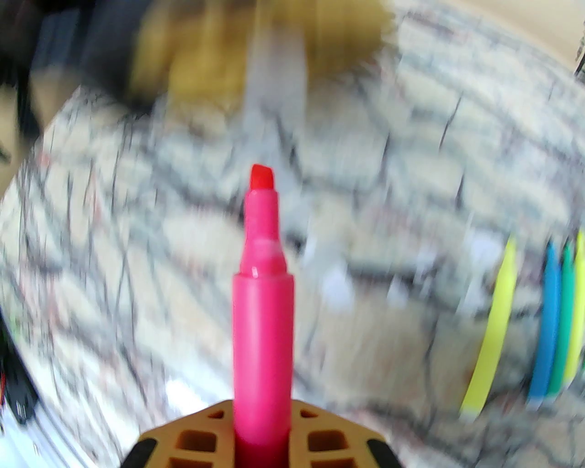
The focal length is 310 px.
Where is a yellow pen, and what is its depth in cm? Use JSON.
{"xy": [492, 345], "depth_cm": 13.6}
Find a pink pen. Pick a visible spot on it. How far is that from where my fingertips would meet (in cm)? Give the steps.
Where the fingertips would meet: at (270, 389), depth ≈ 9.0 cm
Pink pen: at (263, 283), depth ≈ 6.4 cm
Ahead = object depth - fingertip depth = 6.4 - 9.0 = -2.6 cm
Right of the fingertips ≈ -0.2 cm
Down from the fingertips ≈ -3.9 cm
Distance = √(ahead² + right² + down²) = √((-2.6)² + (-0.2)² + (-3.9)²) = 4.7 cm
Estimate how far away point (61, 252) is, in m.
0.271
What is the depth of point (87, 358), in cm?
21.9
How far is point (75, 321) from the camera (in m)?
0.236
